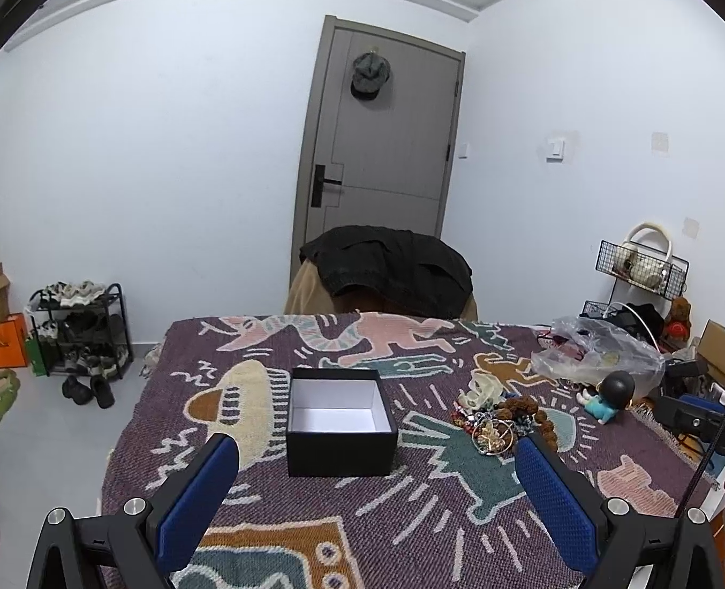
Length of the straight line joining the spot at (492, 315) and the spot at (619, 318)?
A. 1.67 metres
B. 0.58 metres
C. 0.98 metres
C
what is distance of the spot at (390, 284) to the camera
A. 4.20 metres
B. 1.93 metres
C. 0.89 metres
C
Give me the depth of the spot at (489, 244).
A. 1.54 metres
B. 2.26 metres
A
Give me the depth of the spot at (492, 315).
A. 1.51 metres
B. 0.94 metres
A
